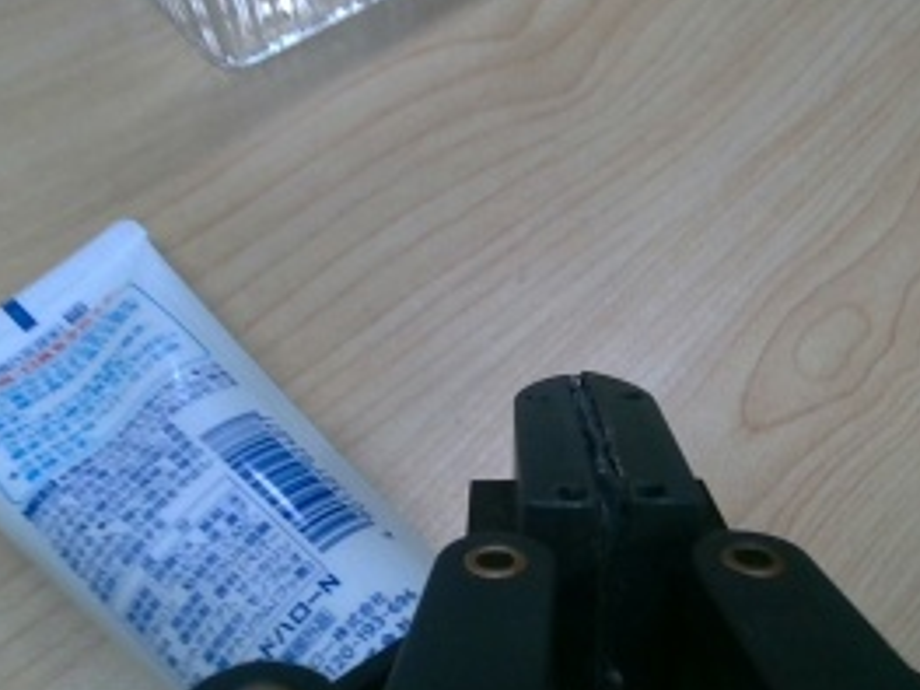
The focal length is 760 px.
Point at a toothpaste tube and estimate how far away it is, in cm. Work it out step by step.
Position in the image: (96, 415)
Edges: (59, 582), (275, 387)
Size in pixels = sqrt((275 - 59)**2 + (582 - 387)**2) = 291 px
True size ~ 4.7 cm
Distance = focal length * true size / size in pixels = 760 * 4.7 / 291 = 12.3 cm
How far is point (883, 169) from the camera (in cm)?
19.8
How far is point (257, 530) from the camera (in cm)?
11.8
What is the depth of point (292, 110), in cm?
19.3
